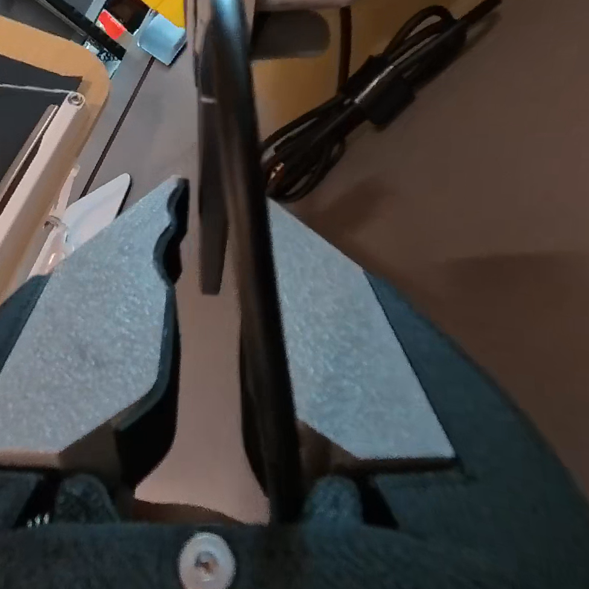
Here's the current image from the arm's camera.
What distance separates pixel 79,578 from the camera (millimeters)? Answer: 50 millimeters.
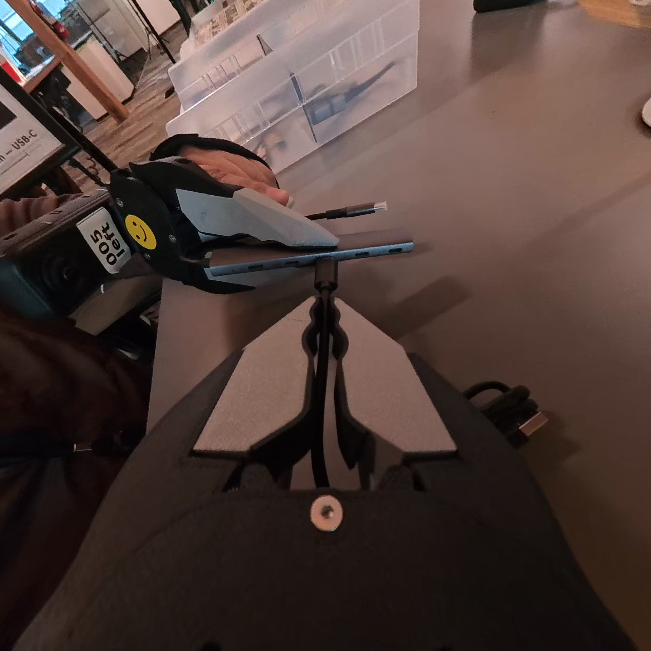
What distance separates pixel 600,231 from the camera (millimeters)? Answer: 177 millimeters.
